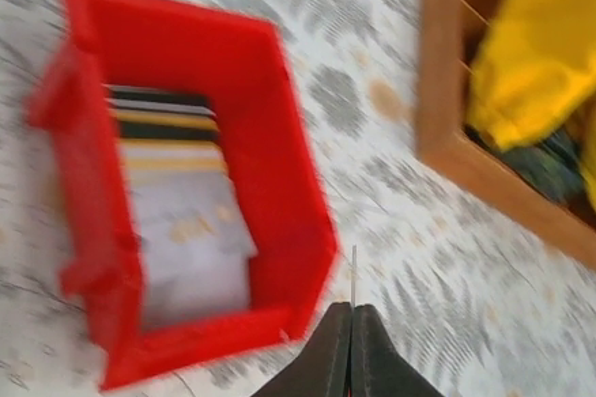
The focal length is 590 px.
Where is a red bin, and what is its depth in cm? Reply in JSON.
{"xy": [149, 41], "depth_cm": 29.9}
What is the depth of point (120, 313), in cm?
23.9
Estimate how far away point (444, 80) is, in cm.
53.4
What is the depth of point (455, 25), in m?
0.56
